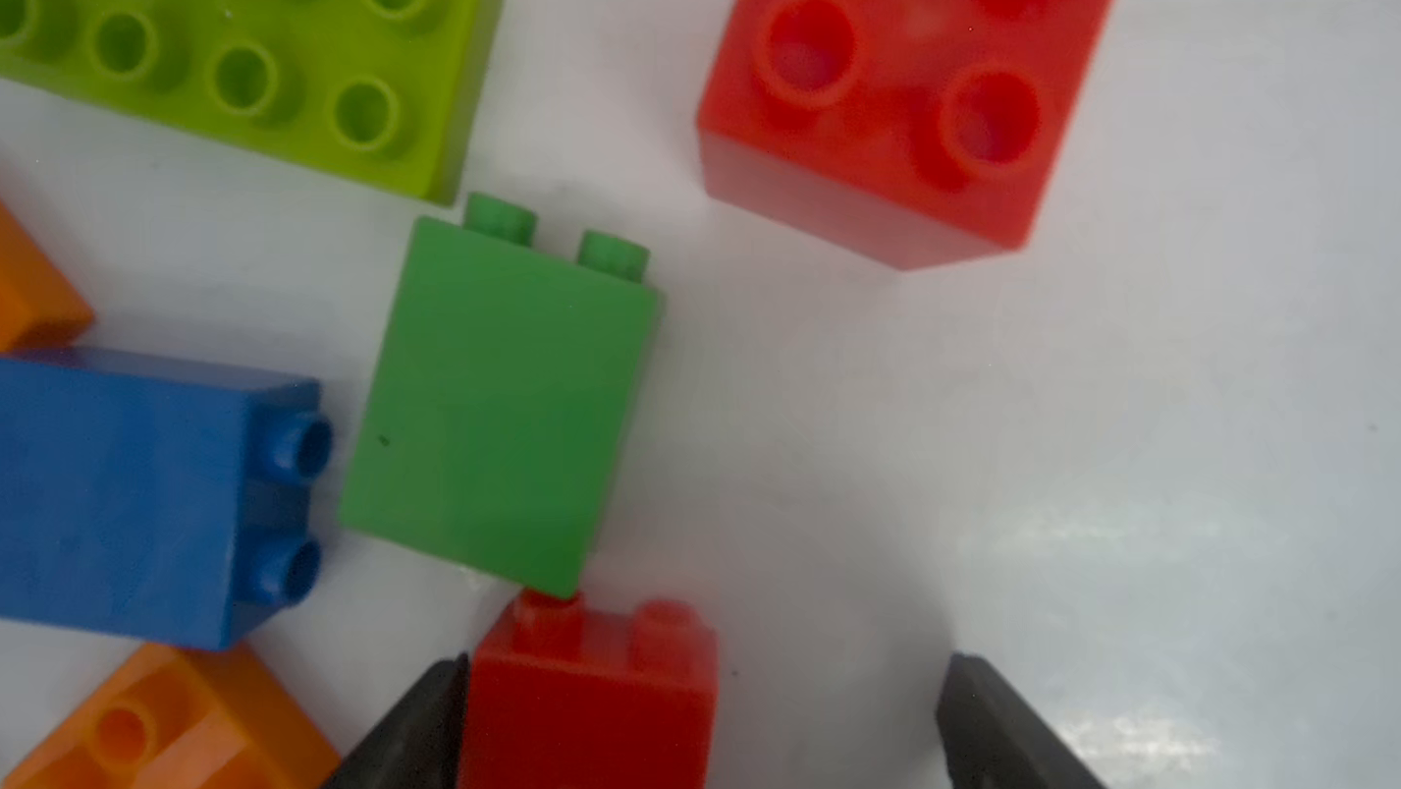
would the green brick near (x=503, y=402) be more than 7 cm across
(A) Yes
(B) No

B

How far away from the viewer does the red square brick near (x=911, y=28) sit?
(A) 3.9 cm
(B) 8.5 cm
(C) 5.8 cm
(D) 12.5 cm

C

How far is the green brick near (x=503, y=402) from where the picture was taken?
(A) 15.0 cm
(B) 8.2 cm
(C) 4.4 cm
(D) 27.7 cm

B

need distance the green brick near (x=503, y=402) to the blue brick near (x=103, y=497)
(A) 5.2 cm
(B) 11.2 cm

A

Say the depth of the lime long brick near (x=238, y=18).
(A) 2.0 cm
(B) 17.9 cm
(C) 8.7 cm
(D) 4.2 cm

C

